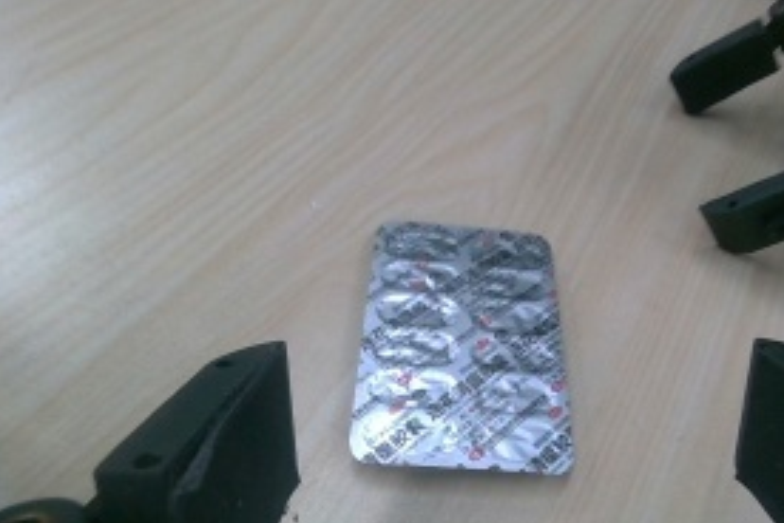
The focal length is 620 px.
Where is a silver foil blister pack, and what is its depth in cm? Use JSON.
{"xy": [458, 402], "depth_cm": 16.3}
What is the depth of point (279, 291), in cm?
18.9
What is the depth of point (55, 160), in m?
0.210
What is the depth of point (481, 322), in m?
0.179
